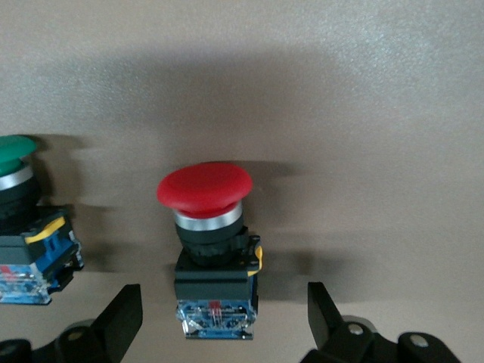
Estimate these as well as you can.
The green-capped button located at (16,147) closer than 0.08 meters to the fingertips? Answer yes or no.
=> No.
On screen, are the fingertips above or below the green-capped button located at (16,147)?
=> Below.
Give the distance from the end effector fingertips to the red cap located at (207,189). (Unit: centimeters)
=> 7.3 centimeters.
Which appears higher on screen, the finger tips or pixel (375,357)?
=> The finger tips.
